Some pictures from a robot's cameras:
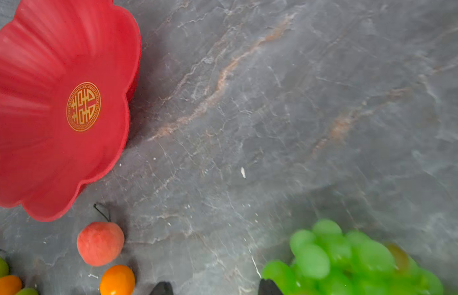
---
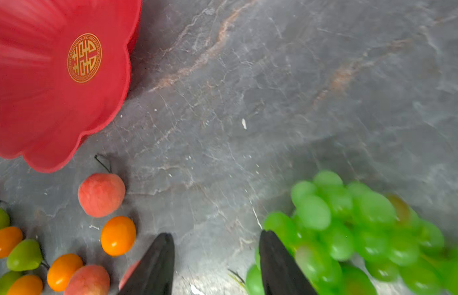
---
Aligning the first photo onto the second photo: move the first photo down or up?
Up.
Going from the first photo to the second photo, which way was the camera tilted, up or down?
Down.
